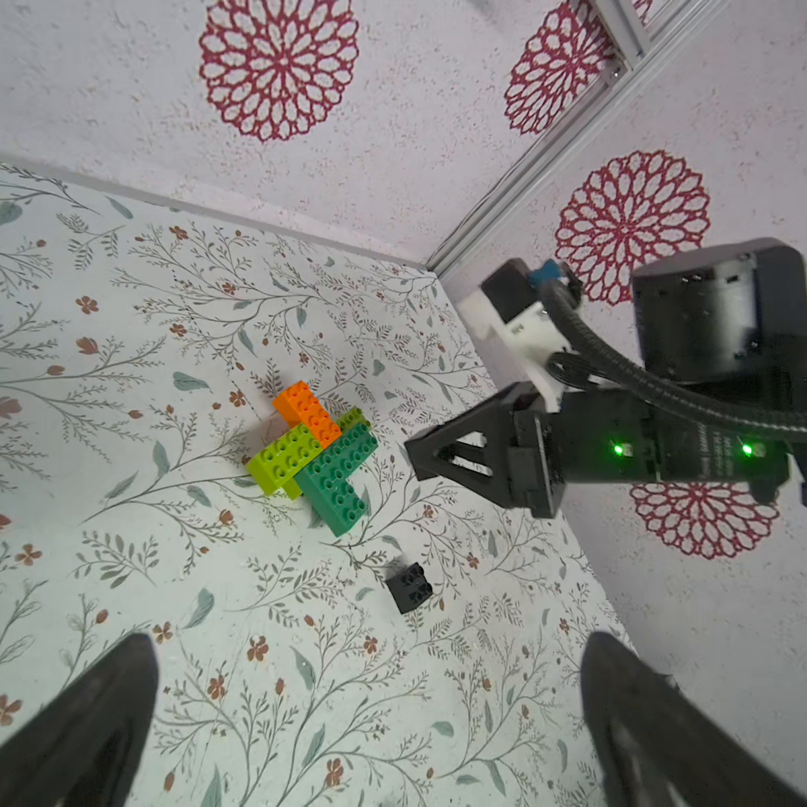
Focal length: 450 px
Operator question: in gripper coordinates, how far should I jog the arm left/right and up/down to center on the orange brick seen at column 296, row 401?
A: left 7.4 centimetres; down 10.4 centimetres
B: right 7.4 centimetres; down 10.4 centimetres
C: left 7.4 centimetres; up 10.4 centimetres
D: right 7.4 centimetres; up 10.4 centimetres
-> A: left 7.4 centimetres; down 10.4 centimetres
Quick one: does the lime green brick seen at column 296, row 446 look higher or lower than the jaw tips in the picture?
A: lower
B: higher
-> B: higher
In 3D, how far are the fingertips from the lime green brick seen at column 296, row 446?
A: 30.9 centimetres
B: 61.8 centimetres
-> A: 30.9 centimetres
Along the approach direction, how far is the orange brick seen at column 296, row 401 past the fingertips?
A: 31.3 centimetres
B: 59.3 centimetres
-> A: 31.3 centimetres
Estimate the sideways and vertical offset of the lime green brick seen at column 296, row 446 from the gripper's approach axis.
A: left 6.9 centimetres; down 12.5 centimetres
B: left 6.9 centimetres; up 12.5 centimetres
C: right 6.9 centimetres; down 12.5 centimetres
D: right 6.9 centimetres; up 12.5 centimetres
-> A: left 6.9 centimetres; down 12.5 centimetres
